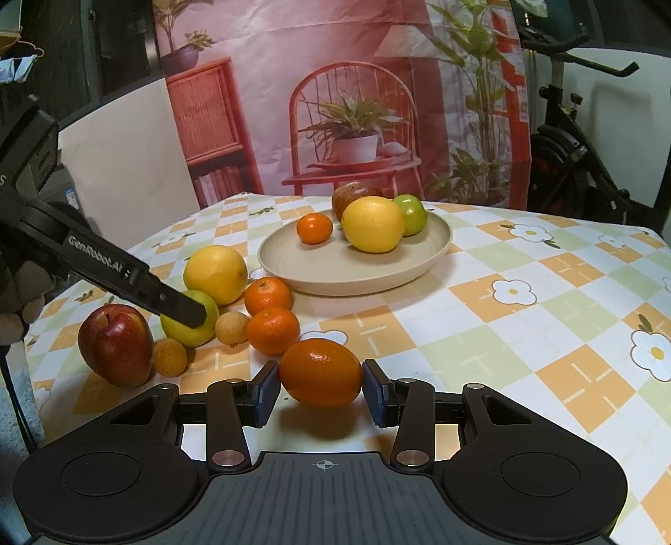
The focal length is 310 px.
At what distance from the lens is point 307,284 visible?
24.8 cm

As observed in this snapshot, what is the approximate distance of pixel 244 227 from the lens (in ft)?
1.606

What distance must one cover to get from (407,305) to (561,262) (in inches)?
7.03

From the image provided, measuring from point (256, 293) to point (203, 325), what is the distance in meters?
0.049

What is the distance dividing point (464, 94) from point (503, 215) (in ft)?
2.570

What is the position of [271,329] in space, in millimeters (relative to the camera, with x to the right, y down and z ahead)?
(-33, 24, 206)

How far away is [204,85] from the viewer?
73.3 cm

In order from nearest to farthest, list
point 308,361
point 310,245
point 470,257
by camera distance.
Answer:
point 308,361
point 470,257
point 310,245

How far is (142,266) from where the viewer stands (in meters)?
0.153

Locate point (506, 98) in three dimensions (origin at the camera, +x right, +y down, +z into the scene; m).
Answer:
(0.682, -0.718, 0.835)

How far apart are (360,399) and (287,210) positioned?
415 mm

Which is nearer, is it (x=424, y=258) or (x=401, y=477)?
(x=401, y=477)

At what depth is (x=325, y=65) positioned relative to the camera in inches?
29.78

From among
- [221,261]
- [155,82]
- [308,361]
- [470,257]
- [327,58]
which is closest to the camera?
[308,361]

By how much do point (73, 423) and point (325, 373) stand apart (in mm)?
220

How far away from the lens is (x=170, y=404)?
7.9 cm

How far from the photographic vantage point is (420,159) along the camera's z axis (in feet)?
3.113

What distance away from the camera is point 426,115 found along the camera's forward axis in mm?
870

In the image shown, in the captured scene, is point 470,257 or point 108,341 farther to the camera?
point 470,257

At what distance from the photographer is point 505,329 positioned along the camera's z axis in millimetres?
193

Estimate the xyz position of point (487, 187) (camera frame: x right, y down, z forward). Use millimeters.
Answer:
(630, -401, 1019)

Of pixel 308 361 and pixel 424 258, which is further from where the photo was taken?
pixel 424 258

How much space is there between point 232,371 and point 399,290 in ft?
0.493
